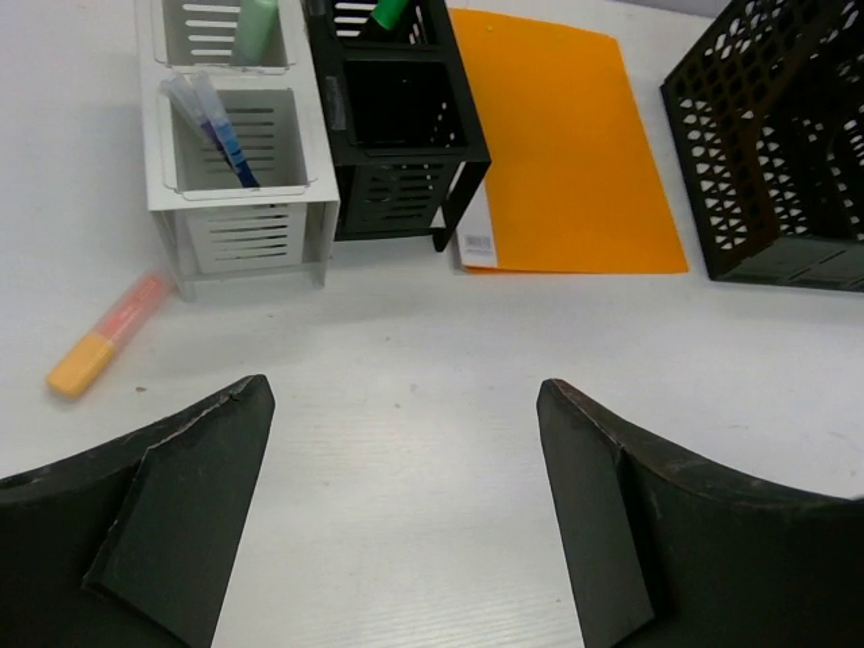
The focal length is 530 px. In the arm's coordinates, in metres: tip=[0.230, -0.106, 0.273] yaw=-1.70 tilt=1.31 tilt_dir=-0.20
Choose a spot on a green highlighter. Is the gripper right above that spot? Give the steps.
Green highlighter: pixel (253, 26)
Spot straight below the gripper: (322, 492)
Offset right in the picture ≈ -0.084 m
Offset up in the picture ≈ 0.301 m
Picture right, in the arm's axes = (cos(yaw), sin(yaw)) = (cos(-1.70), sin(-1.70)) = (-0.129, -0.992)
Picture up, in the arm's axes = (-sin(yaw), cos(yaw)) = (0.992, -0.129)
Move = offset right · picture right + offset up · picture up = -0.084 · (-0.129, -0.992) + 0.301 · (0.992, -0.129) = (0.309, 0.044) m
New position = tip + move = (0.230, -0.106) + (0.309, 0.044) = (0.539, -0.062) m
Distance to move = √(0.309² + 0.044²) = 0.312 m
Lined up (within 0.02 m)? 0.312 ≥ 0.02, so no
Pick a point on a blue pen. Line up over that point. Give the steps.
Blue pen: pixel (213, 108)
Spot straight below the gripper: (322, 492)
Offset right in the picture ≈ -0.094 m
Offset up in the picture ≈ 0.206 m
Picture right, in the arm's axes = (cos(yaw), sin(yaw)) = (cos(-1.70), sin(-1.70)) = (-0.129, -0.992)
Picture up, in the arm's axes = (-sin(yaw), cos(yaw)) = (0.992, -0.129)
Move = offset right · picture right + offset up · picture up = -0.094 · (-0.129, -0.992) + 0.206 · (0.992, -0.129) = (0.216, 0.067) m
New position = tip + move = (0.230, -0.106) + (0.216, 0.067) = (0.446, -0.039) m
Distance to move = √(0.216² + 0.067²) = 0.226 m
Lined up already (within 0.02 m)? 0.226 ≥ 0.02, so no
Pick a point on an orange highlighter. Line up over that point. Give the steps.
Orange highlighter: pixel (122, 323)
Spot straight below the gripper: (322, 492)
Offset right in the picture ≈ -0.154 m
Offset up in the picture ≈ 0.111 m
Picture right, in the arm's axes = (cos(yaw), sin(yaw)) = (cos(-1.70), sin(-1.70)) = (-0.129, -0.992)
Picture up, in the arm's axes = (-sin(yaw), cos(yaw)) = (0.992, -0.129)
Move = offset right · picture right + offset up · picture up = -0.154 · (-0.129, -0.992) + 0.111 · (0.992, -0.129) = (0.130, 0.138) m
New position = tip + move = (0.230, -0.106) + (0.130, 0.138) = (0.360, 0.032) m
Distance to move = √(0.130² + 0.138²) = 0.190 m
Lined up already (within 0.02 m)? 0.190 ≥ 0.02, so no
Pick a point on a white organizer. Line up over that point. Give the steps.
White organizer: pixel (223, 230)
Spot straight below the gripper: (322, 492)
Offset right in the picture ≈ -0.084 m
Offset up in the picture ≈ 0.149 m
Picture right, in the arm's axes = (cos(yaw), sin(yaw)) = (cos(-1.70), sin(-1.70)) = (-0.129, -0.992)
Picture up, in the arm's axes = (-sin(yaw), cos(yaw)) = (0.992, -0.129)
Move = offset right · picture right + offset up · picture up = -0.084 · (-0.129, -0.992) + 0.149 · (0.992, -0.129) = (0.159, 0.064) m
New position = tip + move = (0.230, -0.106) + (0.159, 0.064) = (0.389, -0.042) m
Distance to move = √(0.159² + 0.064²) = 0.171 m
Lined up already (within 0.02 m)? 0.171 ≥ 0.02, so no
